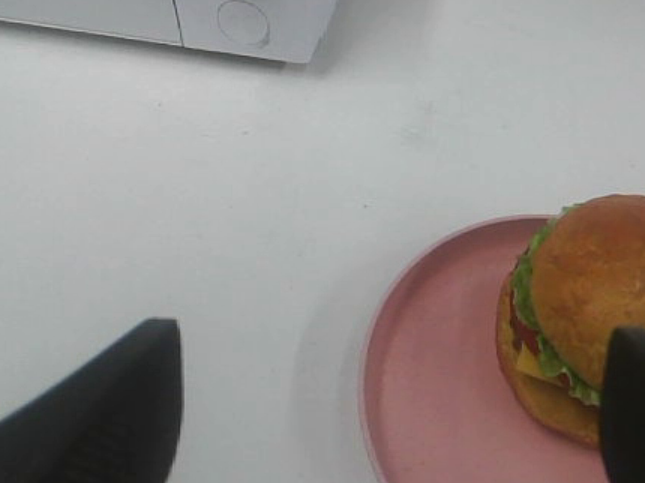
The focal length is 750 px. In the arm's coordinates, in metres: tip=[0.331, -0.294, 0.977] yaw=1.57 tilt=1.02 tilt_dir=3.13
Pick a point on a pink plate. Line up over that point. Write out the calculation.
Pink plate: at (431, 435)
Where the gripper would land: below the picture
Gap right in the picture ≈ 0.026 m
Gap up in the picture ≈ 0.071 m
Picture right, in the arm's axes = (cos(yaw), sin(yaw)) = (cos(1.57), sin(1.57)) = (0.001, 1.000)
Picture up, in the arm's axes = (-sin(yaw), cos(yaw)) = (-1.000, 0.001)
Move = gap right × picture right + gap up × picture up = 0.026 × (0.001, 1.000) + 0.071 × (-1.000, 0.001) = (-0.071, 0.026) m
New position = tip + move = (0.331, -0.294) + (-0.071, 0.026) = (0.260, -0.268) m
Distance to move = √((-0.071)² + 0.026²) = 0.076 m
Lined up already (within 0.02 m)? 0.076 ≥ 0.02, so no
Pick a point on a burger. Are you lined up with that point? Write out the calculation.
Burger: at (626, 306)
Where the gripper would land: below the picture
Gap right in the picture ≈ 0.094 m
Gap up in the picture ≈ 0.088 m
Picture right, in the arm's axes = (cos(yaw), sin(yaw)) = (cos(1.57), sin(1.57)) = (0.001, 1.000)
Picture up, in the arm's axes = (-sin(yaw), cos(yaw)) = (-1.000, 0.001)
Move = gap right × picture right + gap up × picture up = 0.094 × (0.001, 1.000) + 0.088 × (-1.000, 0.001) = (-0.088, 0.094) m
New position = tip + move = (0.331, -0.294) + (-0.088, 0.094) = (0.243, -0.200) m
Distance to move = √((-0.088)² + 0.094²) = 0.129 m
Lined up (within 0.02 m)? 0.129 ≥ 0.02, so no
